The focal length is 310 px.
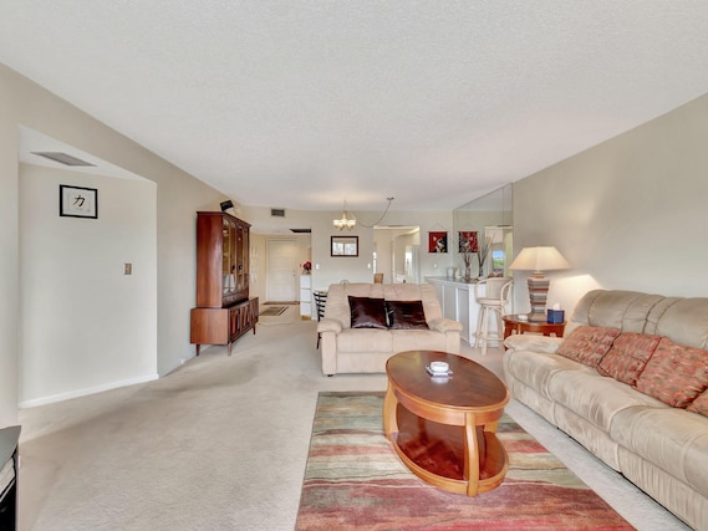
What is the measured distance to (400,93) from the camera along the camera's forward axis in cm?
211

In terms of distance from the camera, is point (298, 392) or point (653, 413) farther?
point (298, 392)

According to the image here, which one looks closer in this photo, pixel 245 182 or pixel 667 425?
pixel 667 425

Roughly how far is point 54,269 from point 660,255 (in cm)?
518

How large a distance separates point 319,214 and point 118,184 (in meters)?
3.95

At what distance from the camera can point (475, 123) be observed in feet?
8.40

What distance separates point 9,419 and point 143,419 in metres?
0.78

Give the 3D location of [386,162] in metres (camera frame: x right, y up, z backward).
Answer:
(0.36, 1.17, -3.51)

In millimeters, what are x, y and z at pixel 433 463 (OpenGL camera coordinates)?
(462, -1152, -1802)

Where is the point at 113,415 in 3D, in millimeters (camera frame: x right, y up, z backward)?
(-1952, -1223, -2474)

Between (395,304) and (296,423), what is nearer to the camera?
(296,423)

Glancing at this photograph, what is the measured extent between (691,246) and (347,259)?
17.1 feet

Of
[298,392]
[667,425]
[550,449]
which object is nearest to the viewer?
[667,425]

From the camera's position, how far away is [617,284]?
289 cm

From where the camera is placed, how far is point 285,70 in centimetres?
185

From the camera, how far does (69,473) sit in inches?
71.0

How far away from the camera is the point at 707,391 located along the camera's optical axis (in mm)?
1612

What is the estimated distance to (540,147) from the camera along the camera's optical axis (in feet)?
10.2

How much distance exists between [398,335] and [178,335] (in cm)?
265

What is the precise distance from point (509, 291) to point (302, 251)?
6188mm

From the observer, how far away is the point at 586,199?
322 centimetres

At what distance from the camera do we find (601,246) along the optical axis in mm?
3063

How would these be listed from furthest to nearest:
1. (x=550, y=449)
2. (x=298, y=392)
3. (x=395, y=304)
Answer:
(x=395, y=304)
(x=298, y=392)
(x=550, y=449)
